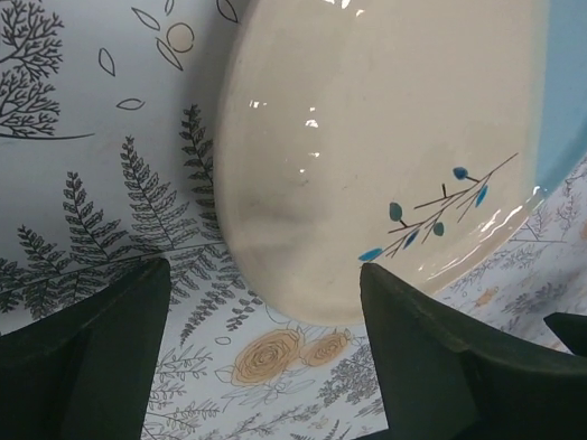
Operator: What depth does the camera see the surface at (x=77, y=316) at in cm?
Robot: 9.2 cm.
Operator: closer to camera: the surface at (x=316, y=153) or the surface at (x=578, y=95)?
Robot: The surface at (x=316, y=153).
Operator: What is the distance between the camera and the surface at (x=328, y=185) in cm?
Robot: 15.8 cm.
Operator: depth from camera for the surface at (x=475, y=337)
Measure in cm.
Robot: 8.6 cm.
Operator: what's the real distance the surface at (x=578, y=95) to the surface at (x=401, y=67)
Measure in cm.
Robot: 12.4 cm.
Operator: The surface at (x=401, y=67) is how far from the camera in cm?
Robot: 14.7 cm.
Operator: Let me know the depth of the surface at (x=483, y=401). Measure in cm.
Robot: 6.7 cm.
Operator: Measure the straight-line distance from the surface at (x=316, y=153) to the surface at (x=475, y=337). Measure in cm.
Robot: 8.0 cm.
